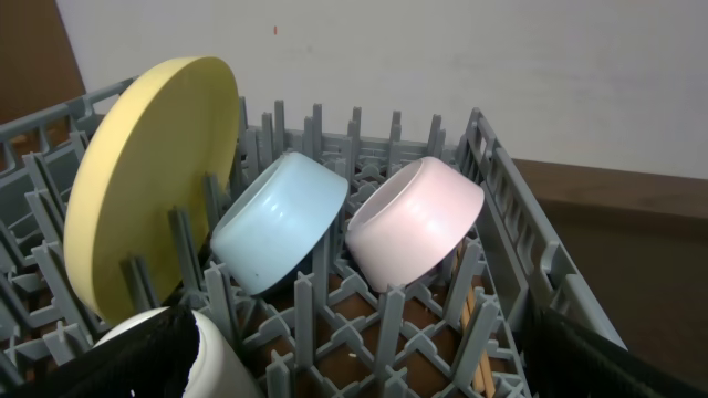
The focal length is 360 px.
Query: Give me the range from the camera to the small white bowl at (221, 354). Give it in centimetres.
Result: about 15.5 cm
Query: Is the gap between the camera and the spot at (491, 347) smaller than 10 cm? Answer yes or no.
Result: no
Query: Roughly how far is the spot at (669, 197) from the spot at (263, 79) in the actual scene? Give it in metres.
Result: about 0.637 m
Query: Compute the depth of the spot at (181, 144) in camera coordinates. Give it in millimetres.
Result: about 233 mm
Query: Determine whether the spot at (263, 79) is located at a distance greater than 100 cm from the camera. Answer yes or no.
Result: no
